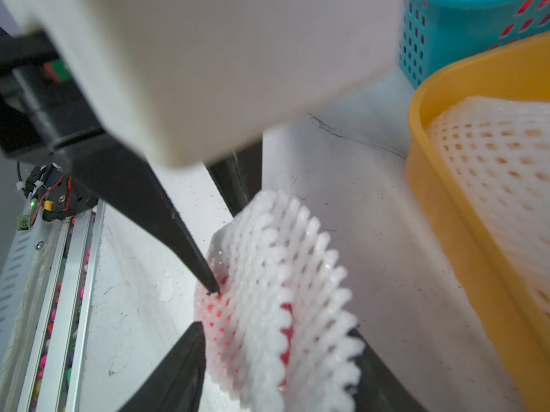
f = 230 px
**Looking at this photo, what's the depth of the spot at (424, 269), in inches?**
6.6

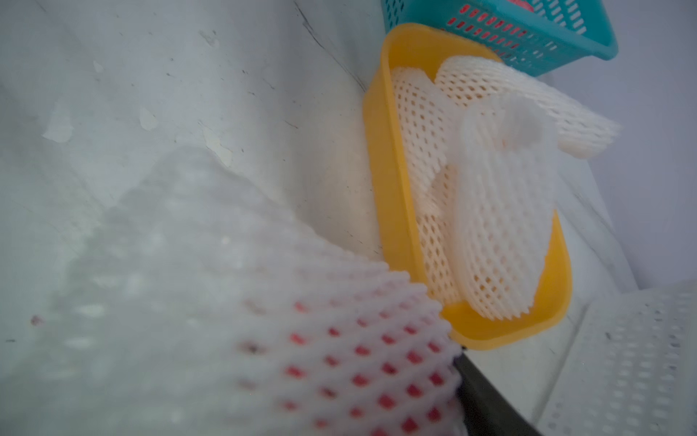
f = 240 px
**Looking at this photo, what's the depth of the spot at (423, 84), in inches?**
7.8

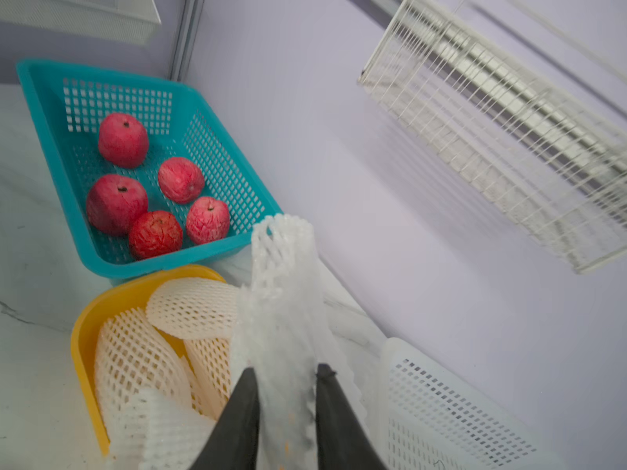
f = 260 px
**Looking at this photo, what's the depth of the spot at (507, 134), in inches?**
14.9

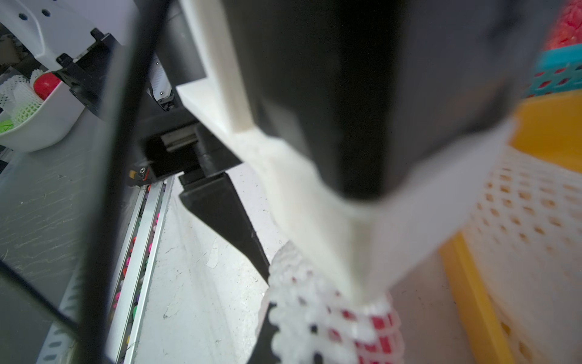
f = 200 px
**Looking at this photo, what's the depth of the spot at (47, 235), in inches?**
12.8

